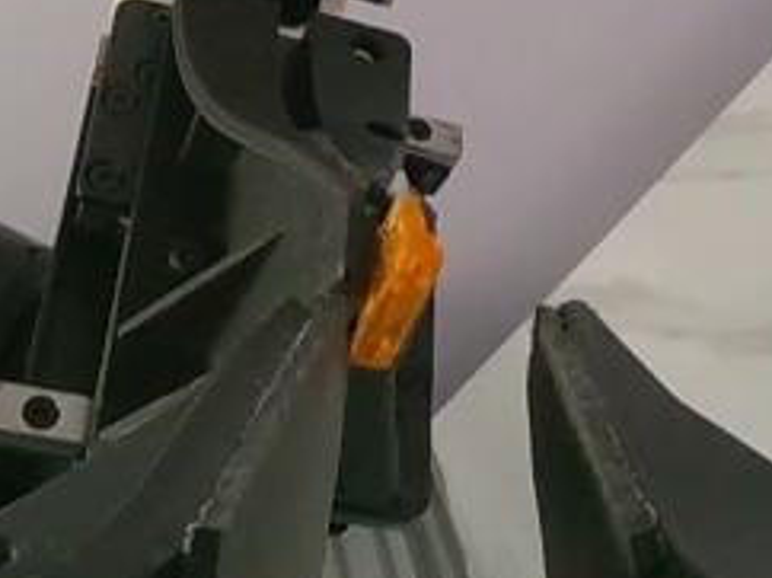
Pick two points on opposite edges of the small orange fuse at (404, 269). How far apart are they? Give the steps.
Real size ≈ 2.0 cm
Edge pixels: (381, 368), (420, 207)
Size in pixels = √((420 − 381)² + (368 − 207)²) = 166 px
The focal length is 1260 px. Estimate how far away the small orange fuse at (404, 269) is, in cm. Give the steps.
Distance from the camera = focal length × real size / size in pixels = 1260 × 2.0 / 166 = 15.2 cm
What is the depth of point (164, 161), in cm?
23.0
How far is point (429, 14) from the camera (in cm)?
69.6
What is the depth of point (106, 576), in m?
0.068
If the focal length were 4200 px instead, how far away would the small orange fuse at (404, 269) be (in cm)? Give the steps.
Distance from the camera = focal length × real size / size in pixels = 4200 × 2.0 / 166 = 50.6 cm
